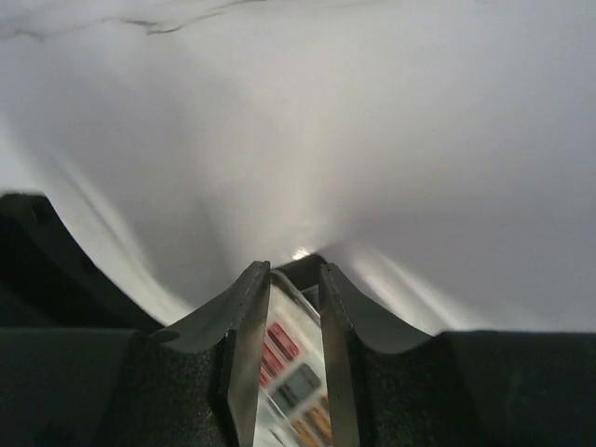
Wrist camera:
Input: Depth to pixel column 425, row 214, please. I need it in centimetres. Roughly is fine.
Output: About 15 cm.
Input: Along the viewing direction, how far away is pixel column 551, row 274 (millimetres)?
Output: About 130 mm.
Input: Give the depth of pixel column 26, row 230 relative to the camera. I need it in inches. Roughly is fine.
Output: About 6 in.
